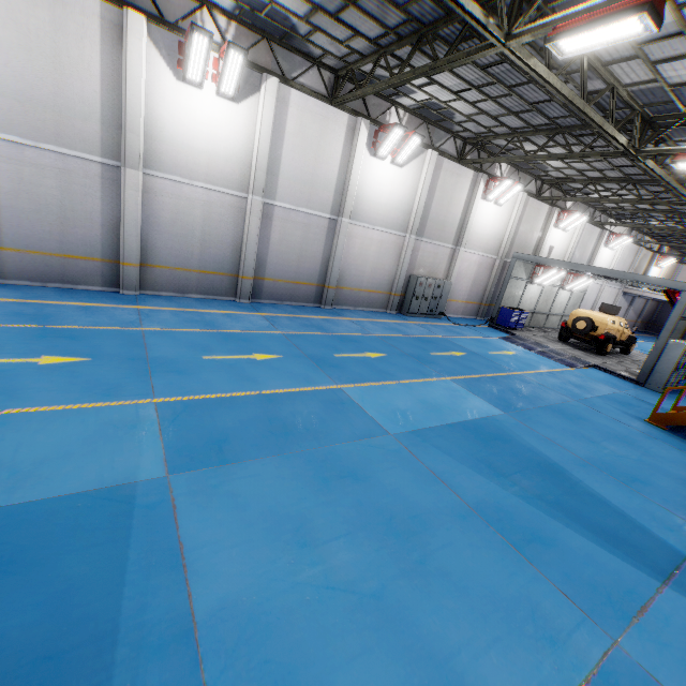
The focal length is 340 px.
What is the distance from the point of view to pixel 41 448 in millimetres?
4641

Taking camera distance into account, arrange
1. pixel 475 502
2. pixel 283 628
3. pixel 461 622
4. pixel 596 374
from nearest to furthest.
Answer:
pixel 283 628 < pixel 461 622 < pixel 475 502 < pixel 596 374

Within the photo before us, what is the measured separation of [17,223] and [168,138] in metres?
5.06

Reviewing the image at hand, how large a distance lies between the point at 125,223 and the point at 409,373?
10.3m

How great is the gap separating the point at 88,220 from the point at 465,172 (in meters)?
16.8

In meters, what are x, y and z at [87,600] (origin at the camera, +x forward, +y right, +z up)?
(3.10, -2.31, -2.33)

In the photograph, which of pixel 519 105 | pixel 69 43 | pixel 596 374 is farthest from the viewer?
pixel 596 374

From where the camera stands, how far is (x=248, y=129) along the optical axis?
39.7 feet

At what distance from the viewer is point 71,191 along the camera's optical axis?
1033 centimetres

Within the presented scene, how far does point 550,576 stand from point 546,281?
2073cm

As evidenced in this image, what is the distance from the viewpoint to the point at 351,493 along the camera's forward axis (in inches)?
200

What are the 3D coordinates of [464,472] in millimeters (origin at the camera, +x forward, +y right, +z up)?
(6191, 2196, -2331)

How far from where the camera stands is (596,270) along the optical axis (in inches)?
643

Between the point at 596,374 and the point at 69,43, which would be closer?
the point at 69,43

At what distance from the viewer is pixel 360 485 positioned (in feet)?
17.4

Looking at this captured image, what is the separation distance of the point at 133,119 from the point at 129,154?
997 millimetres

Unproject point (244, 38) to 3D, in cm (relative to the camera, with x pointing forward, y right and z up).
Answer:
(1116, -319, 992)

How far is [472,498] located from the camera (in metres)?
5.54

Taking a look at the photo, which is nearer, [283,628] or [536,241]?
[283,628]

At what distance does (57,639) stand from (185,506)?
61.4 inches

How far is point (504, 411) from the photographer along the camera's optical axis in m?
9.20

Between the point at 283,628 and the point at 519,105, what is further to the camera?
the point at 519,105

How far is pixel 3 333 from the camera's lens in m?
7.40
